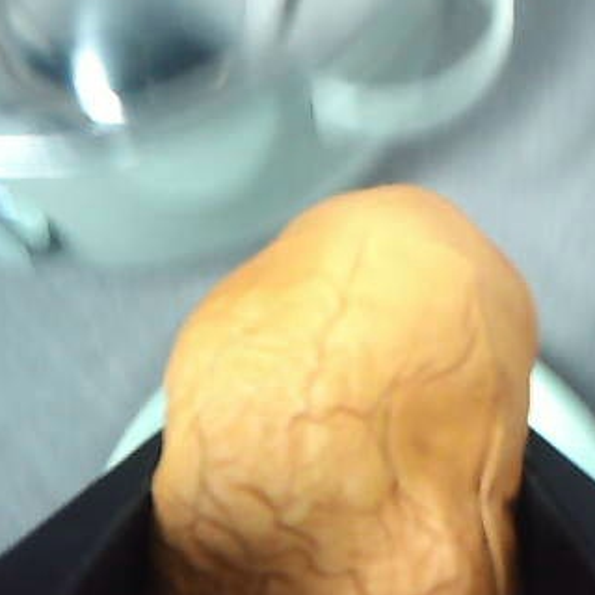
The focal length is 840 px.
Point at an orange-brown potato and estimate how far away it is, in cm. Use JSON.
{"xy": [337, 480], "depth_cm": 8.7}
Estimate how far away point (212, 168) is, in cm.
24.9
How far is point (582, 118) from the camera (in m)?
0.365
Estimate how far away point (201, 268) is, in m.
0.354
